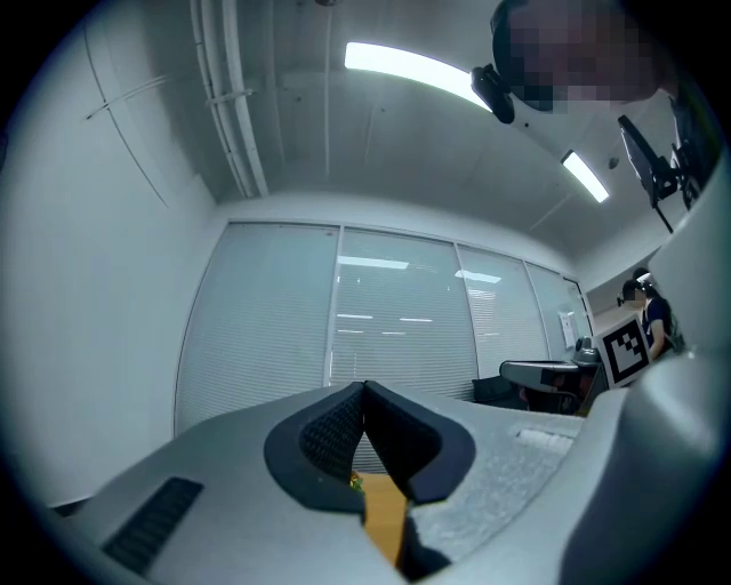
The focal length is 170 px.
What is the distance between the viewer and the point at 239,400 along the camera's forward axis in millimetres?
838

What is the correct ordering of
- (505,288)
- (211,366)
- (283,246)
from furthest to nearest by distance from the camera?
(505,288), (283,246), (211,366)

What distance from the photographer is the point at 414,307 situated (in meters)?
1.27

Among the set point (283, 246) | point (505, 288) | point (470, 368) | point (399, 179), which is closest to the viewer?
point (470, 368)

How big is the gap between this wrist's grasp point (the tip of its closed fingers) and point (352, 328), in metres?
1.05

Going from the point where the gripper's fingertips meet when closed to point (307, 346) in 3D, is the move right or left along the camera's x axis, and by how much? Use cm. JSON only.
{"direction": "left", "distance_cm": 37.8}

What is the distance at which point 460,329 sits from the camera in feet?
4.08

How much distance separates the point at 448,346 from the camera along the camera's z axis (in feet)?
3.85

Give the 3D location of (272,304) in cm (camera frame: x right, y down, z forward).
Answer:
(-65.4, 7.9, 112.8)

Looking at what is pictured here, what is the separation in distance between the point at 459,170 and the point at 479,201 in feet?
1.73

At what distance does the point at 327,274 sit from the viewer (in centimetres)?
127.8

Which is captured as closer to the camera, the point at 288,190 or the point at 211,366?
the point at 211,366

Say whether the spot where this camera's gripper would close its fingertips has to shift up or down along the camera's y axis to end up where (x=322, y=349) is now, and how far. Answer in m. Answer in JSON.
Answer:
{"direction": "down", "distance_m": 0.304}

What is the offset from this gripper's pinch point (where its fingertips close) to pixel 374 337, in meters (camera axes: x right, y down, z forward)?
(0.050, 0.245, 1.028)

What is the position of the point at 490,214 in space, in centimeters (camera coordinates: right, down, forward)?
(177.4, -112.6, 201.2)

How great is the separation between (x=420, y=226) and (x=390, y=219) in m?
0.32

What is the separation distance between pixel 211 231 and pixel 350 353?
5.658 feet

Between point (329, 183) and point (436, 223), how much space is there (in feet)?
4.19

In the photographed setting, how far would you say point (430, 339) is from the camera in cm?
117.9

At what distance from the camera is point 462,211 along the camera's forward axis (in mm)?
1894

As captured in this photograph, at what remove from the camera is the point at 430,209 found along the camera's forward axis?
5.873ft

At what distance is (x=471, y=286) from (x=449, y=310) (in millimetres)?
379

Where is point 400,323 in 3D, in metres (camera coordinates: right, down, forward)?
(0.247, 0.218, 1.202)

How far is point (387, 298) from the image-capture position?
1.27 meters

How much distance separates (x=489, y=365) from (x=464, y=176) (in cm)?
246.1

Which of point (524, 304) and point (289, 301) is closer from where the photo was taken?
point (289, 301)

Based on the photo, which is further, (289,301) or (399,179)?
(399,179)
